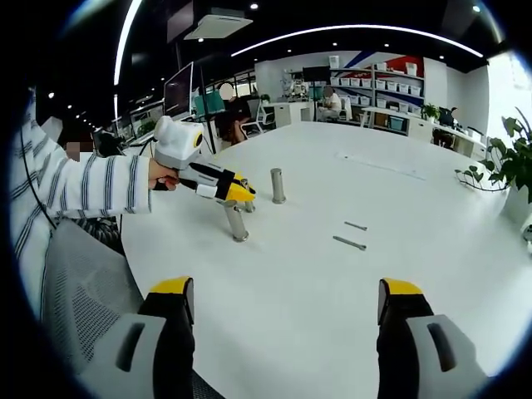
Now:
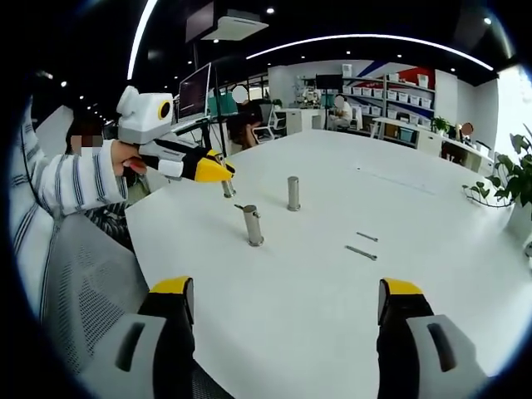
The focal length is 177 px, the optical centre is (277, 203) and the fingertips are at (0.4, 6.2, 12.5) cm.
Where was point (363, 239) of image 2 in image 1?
[351, 229]
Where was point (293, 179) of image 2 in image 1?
[276, 170]
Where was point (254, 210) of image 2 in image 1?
[235, 205]
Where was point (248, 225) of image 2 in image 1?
[231, 220]
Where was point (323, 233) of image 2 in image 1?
[310, 224]
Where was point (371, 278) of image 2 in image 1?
[361, 268]
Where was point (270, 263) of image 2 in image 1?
[258, 259]
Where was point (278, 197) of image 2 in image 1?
[263, 190]
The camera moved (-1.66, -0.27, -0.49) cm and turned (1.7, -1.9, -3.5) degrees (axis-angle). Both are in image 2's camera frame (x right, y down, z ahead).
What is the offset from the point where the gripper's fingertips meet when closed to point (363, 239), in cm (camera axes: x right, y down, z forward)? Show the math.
Match in image 1: (351, 229)
Lens distortion: small
With the camera's turn undone = (351, 229) rotated by (-1.7, 1.9, 3.5) degrees = (356, 240)
Parallax in x = 356 − 363 = -7 px, too small to triangulate
Estimated depth ≈ 25.7 cm
Right of the camera ≈ 13.8 cm
Down from the camera ≈ 5.9 cm
From the fingertips = (right, down, depth) − fingertips = (13.8, 5.9, 25.7) − (0.4, 6.2, 12.5) = (13.4, -0.3, 13.2) cm
Between the fingers? no
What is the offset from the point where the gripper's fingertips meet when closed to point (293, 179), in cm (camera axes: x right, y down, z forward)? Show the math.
Match in image 1: (276, 170)
Lens distortion: small
With the camera's turn undone = (276, 170) rotated by (-1.7, 1.9, 3.5) degrees = (284, 176)
Parallax in x = 284 − 293 = -9 px, too small to triangulate
Estimated depth ≈ 31.1 cm
Right of the camera ≈ 3.0 cm
Down from the camera ≈ -4.3 cm
From the fingertips = (right, down, depth) − fingertips = (3.0, -4.3, 31.1) − (0.4, 6.2, 12.5) = (2.6, -10.5, 18.6) cm
Between the fingers? no
